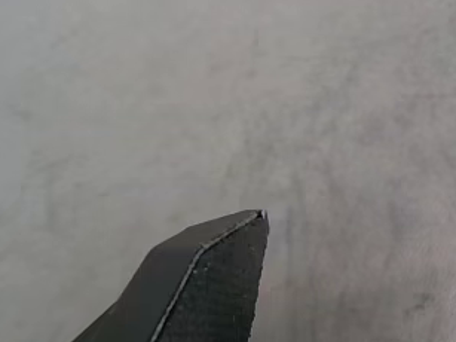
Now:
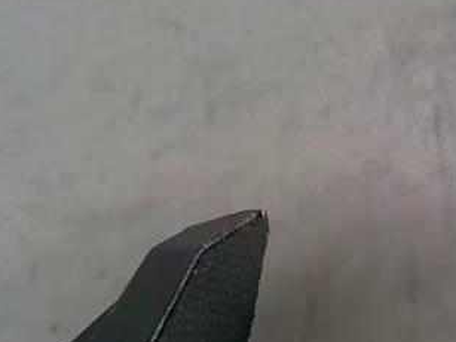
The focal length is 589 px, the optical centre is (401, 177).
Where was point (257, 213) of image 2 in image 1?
on the gripper
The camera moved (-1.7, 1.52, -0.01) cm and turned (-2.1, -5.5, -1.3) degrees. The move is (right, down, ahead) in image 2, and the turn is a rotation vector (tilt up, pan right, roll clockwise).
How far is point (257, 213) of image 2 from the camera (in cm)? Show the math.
Same point in image 1: it moves with the camera, so can't triangulate
Estimated depth ≈ 9.6 cm
